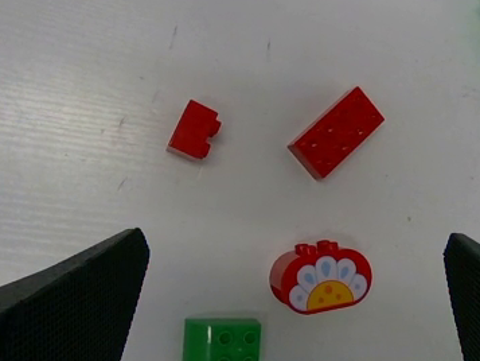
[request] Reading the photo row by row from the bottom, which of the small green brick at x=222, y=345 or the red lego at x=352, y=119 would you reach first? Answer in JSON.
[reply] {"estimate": "the small green brick"}
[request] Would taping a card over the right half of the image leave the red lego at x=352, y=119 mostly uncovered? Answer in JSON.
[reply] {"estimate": "no"}
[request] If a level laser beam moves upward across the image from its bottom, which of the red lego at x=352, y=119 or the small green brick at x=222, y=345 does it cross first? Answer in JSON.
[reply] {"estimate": "the small green brick"}
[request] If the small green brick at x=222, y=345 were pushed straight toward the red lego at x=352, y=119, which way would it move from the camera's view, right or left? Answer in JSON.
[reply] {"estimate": "right"}
